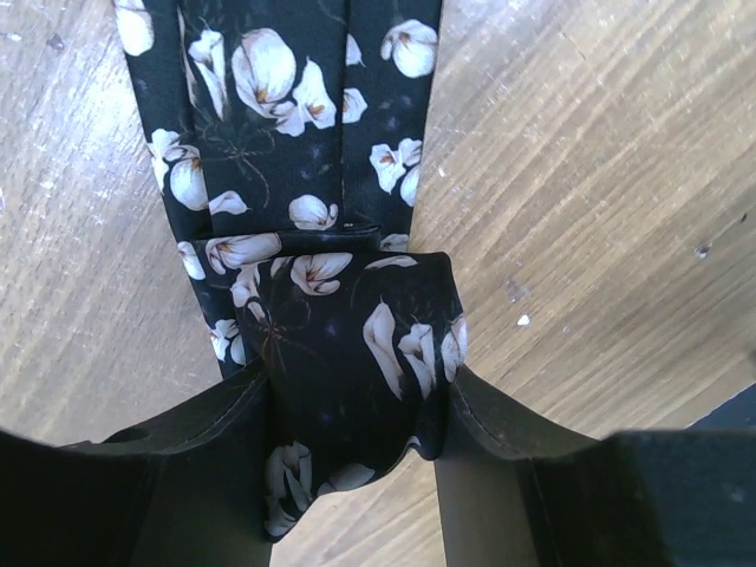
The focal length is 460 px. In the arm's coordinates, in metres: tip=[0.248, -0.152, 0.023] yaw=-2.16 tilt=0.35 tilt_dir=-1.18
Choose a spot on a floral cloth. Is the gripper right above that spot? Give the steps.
Floral cloth: pixel (281, 109)
Going straight down, the gripper lands at: (356, 328)
Error right in the image ≈ -0.016 m
Error up in the image ≈ 0.076 m
Image right, in the arm's axes = (cos(yaw), sin(yaw)) = (cos(-2.16), sin(-2.16)) = (-0.556, -0.831)
Image up, in the arm's axes = (-sin(yaw), cos(yaw)) = (0.831, -0.556)
Move = error right × image right + error up × image up = -0.016 × (-0.556, -0.831) + 0.076 × (0.831, -0.556) = (0.072, -0.029) m
Goal = tip + move = (0.248, -0.152) + (0.072, -0.029) = (0.320, -0.181) m
Length of the move = √(0.072² + (-0.029)²) = 0.078 m
Lined up (within 0.02 m)? 0.078 ≥ 0.02, so no
